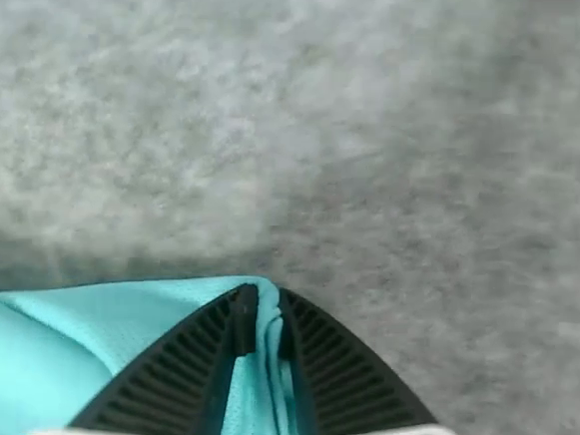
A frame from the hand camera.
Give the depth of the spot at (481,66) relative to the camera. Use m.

Roughly 0.129 m

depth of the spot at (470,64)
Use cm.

Roughly 12.9 cm

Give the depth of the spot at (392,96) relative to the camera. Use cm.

Roughly 12.9 cm

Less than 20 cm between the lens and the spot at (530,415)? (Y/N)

Y

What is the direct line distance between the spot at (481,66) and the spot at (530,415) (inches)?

Roughly 4.4 in

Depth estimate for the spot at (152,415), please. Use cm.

Roughly 8.2 cm

